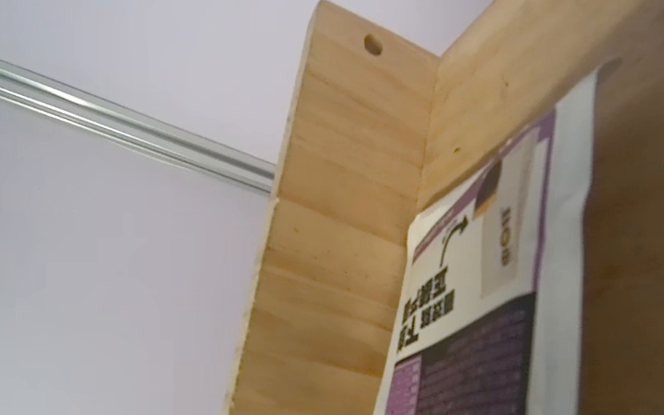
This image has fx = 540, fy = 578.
The surface at column 225, row 311 lies at a distance from the surface at column 99, row 87 of about 26 centimetres.
The distance between the lens and the surface at column 487, row 323 is 10 centimetres.
For the surface at column 505, row 303 versus the surface at column 99, row 87, closer to the camera is the surface at column 505, row 303.
Comparing the surface at column 225, row 311 with the surface at column 438, row 128, the object at greater depth is the surface at column 225, row 311.
The distance from the camera to the surface at column 197, row 397 is 58 centimetres.
The surface at column 142, row 396 sits 56 centimetres from the camera.
